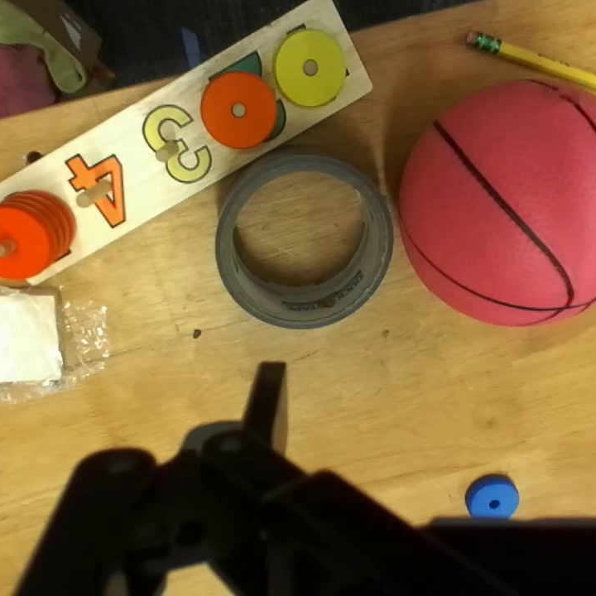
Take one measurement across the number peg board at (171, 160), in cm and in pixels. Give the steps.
Physical span ≈ 5.4 cm
Endpoints: (137, 102), (192, 195)
Span in the image = √((192 − 137)² + (195 − 102)²) = 108 px
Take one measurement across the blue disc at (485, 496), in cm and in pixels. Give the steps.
Physical span ≈ 3.9 cm
Endpoints: (465, 496), (519, 496)
Span in the image = 519 − 465 = 54 px
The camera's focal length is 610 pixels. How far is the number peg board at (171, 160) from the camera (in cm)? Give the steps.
Depth = focal length × physical span / span in the image = 610 × 5.4 / 108 = 30.5 cm
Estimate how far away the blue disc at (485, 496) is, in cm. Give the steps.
Depth = focal length × physical span / span in the image = 610 × 3.9 / 54 = 44.1 cm
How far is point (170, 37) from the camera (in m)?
1.10
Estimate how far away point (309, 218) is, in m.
0.35
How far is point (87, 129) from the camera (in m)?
0.32
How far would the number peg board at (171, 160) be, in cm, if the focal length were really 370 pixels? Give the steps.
Depth = focal length × physical span / span in the image = 370 × 5.4 / 108 = 18.5 cm
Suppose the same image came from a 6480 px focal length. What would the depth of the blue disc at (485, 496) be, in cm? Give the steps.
Depth = focal length × physical span / span in the image = 6480 × 3.9 / 54 = 468.0 cm
